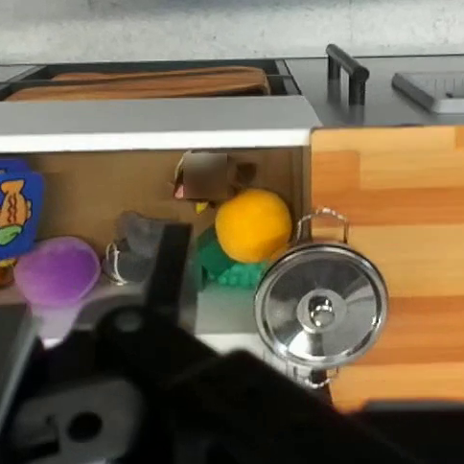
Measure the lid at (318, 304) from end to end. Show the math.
Actual size ≈ 9.3 cm
Edges: (267, 270), (374, 341)
Size in pixels = sqrt((374 - 267)^2 + (341 - 270)^2) = 128 px
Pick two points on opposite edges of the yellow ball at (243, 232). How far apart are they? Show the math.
Actual size ≈ 6.5 cm
Edges: (221, 247), (285, 205)
Size in pixels = sqrt((285 - 221)^2 + (247 - 205)^2) = 77 px
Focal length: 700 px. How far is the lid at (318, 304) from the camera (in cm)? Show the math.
Depth = focal length * actual size / size in pixels = 700 * 9.3 / 128 = 50.9 cm
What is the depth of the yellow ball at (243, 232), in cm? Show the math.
Depth = focal length * actual size / size in pixels = 700 * 6.5 / 77 = 59.1 cm
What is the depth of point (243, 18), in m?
1.045
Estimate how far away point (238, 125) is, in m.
0.550
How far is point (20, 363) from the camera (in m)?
0.101
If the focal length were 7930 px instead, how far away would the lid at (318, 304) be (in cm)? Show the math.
Depth = focal length * actual size / size in pixels = 7930 * 9.3 / 128 = 576.2 cm
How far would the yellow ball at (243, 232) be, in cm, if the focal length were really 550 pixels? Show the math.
Depth = focal length * actual size / size in pixels = 550 * 6.5 / 77 = 46.4 cm
